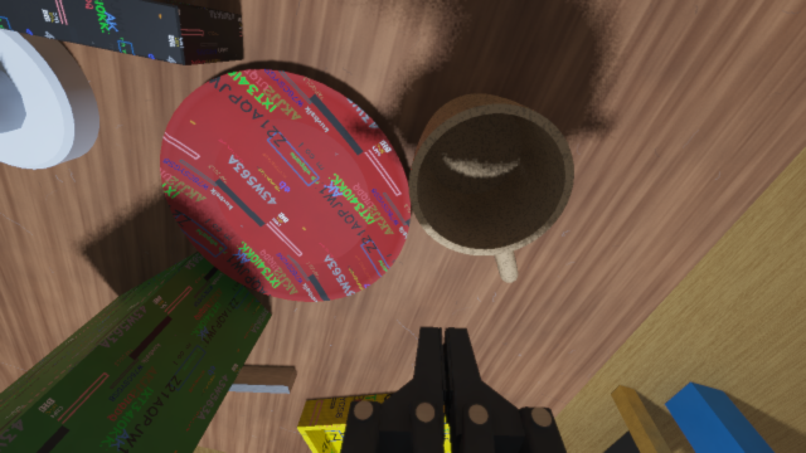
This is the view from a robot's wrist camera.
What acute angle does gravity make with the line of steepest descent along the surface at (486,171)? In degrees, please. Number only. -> 90
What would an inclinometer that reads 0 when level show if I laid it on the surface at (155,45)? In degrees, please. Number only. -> 0
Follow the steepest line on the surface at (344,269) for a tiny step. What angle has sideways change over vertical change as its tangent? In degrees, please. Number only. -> 70
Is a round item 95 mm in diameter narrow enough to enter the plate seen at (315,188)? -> Yep
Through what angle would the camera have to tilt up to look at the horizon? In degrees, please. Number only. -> 61
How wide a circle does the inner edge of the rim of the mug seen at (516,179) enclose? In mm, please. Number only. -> 64
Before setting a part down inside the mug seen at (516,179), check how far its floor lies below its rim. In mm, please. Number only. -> 60
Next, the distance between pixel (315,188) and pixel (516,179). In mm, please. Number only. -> 126
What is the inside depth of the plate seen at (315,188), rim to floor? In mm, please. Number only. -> 10
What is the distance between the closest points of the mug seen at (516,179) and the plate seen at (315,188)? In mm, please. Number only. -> 9
